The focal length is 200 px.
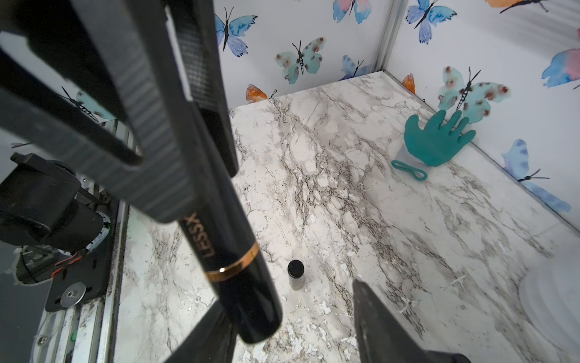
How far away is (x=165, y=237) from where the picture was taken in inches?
13.47

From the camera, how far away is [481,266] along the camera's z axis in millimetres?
308

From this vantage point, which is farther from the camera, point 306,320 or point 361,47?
point 361,47

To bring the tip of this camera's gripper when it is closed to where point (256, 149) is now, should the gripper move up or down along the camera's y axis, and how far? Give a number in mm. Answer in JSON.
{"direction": "up", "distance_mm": 113}

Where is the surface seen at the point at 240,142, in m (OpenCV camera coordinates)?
(-0.116, -0.081, 0.464)

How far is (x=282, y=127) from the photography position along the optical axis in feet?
1.609

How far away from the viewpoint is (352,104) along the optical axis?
0.536 metres

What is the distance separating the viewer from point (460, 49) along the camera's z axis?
17.86 inches

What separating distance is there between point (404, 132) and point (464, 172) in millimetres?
141

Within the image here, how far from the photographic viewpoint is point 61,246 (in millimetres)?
288

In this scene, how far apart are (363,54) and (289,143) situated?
16.06 inches

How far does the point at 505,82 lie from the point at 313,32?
1.416 feet

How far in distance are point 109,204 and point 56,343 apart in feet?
0.623

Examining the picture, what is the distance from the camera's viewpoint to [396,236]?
336 millimetres

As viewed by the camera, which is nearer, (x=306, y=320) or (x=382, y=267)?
(x=306, y=320)

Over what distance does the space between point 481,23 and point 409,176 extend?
32.5cm

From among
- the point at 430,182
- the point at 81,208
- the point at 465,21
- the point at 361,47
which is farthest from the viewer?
the point at 361,47

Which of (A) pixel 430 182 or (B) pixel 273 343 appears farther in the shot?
(A) pixel 430 182

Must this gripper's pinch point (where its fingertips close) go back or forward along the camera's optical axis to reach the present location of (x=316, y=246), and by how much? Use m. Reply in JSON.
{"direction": "forward", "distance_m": 0.233}

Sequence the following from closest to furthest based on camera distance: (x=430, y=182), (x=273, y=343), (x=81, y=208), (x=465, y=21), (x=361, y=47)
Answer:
(x=273, y=343), (x=81, y=208), (x=430, y=182), (x=465, y=21), (x=361, y=47)

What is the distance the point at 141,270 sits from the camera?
314 millimetres

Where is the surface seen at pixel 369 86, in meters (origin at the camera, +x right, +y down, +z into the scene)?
(0.226, -0.252, 0.584)

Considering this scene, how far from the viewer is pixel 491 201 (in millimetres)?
371

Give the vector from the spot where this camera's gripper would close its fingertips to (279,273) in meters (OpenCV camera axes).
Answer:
(-0.018, 0.081, 0.212)

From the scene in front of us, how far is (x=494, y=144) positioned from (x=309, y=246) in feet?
1.514

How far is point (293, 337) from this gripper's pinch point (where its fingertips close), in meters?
0.219

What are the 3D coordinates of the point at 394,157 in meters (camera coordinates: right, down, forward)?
(0.219, -0.046, 0.433)
